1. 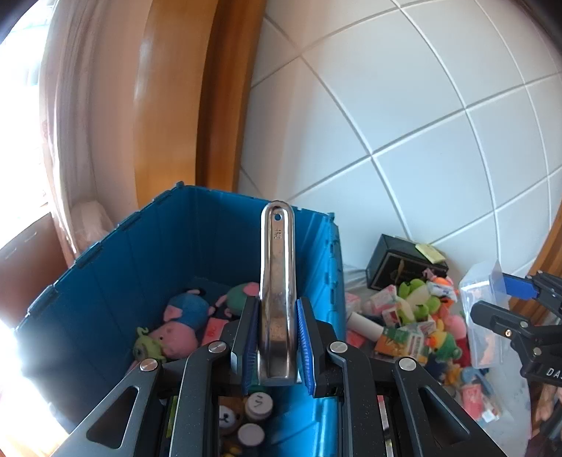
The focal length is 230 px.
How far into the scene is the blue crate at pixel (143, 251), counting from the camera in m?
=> Roughly 0.410 m.
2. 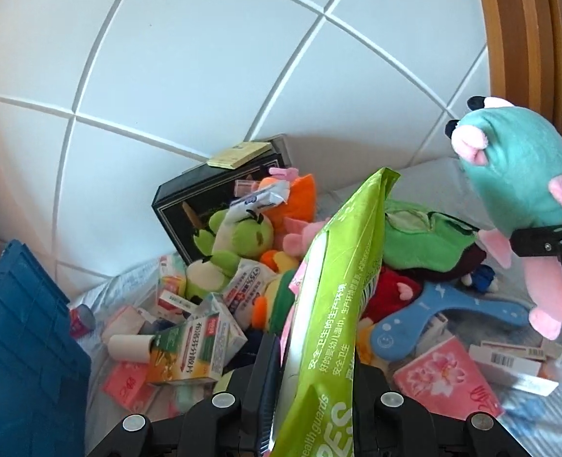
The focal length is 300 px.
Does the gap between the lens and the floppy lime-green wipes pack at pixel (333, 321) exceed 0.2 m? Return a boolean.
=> False
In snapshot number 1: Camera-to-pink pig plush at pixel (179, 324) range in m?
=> Roughly 0.445 m.
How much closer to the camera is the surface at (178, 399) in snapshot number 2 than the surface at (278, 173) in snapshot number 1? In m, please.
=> 0.480 m.
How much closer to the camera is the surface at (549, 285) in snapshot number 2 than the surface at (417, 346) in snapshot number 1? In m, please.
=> 0.306 m.
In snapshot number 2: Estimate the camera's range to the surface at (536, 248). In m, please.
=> Roughly 0.134 m.
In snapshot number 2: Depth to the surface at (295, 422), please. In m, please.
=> Roughly 0.065 m.
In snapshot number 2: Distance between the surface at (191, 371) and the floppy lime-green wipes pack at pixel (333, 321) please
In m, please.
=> Roughly 0.284 m.
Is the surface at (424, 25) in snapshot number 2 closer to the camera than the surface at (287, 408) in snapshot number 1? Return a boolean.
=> False
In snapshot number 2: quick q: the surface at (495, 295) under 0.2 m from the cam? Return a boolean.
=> False
